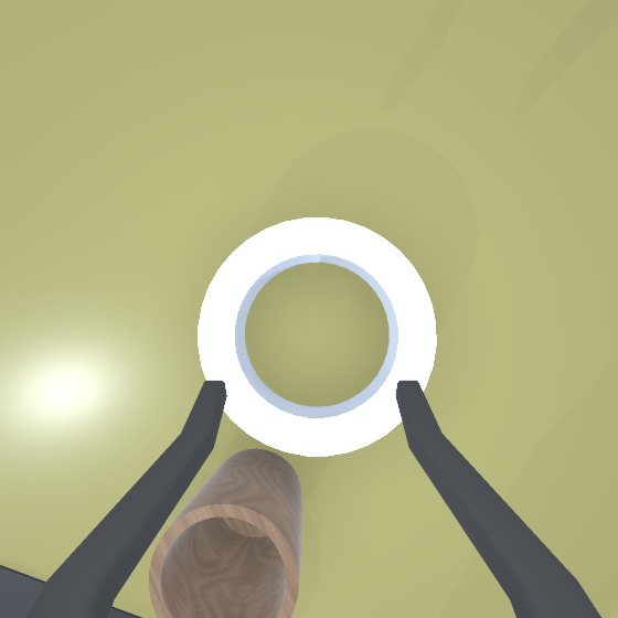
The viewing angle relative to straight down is 3°.
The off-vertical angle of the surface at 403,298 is 90°.
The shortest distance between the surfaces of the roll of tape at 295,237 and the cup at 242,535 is 9 millimetres.
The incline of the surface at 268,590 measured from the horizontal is 89°.
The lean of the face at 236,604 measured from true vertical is 1°.
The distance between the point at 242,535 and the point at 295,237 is 152 millimetres.
